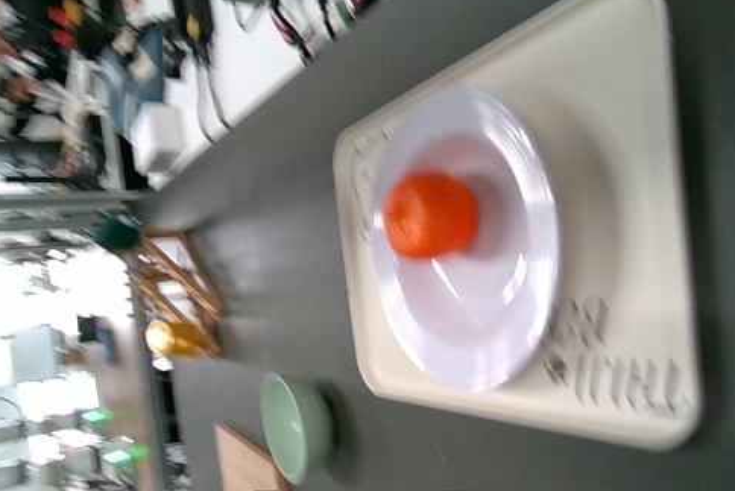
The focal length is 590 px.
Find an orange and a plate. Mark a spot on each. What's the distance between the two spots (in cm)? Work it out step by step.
Orange: pixel (430, 207), depth ≈ 41.9 cm
Plate: pixel (466, 313), depth ≈ 47.5 cm
Gap across the image ≈ 8.2 cm
Depth gap = 47.5 − 41.9 = 5.6 cm
Total distance = √(gap across the image² + depth gap²) = √(8.2² + 5.6²) = 9.9 cm
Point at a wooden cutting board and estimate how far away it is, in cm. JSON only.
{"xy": [248, 470], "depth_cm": 103.1}
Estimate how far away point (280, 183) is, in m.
0.78
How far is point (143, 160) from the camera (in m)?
1.25
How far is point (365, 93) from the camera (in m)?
0.57
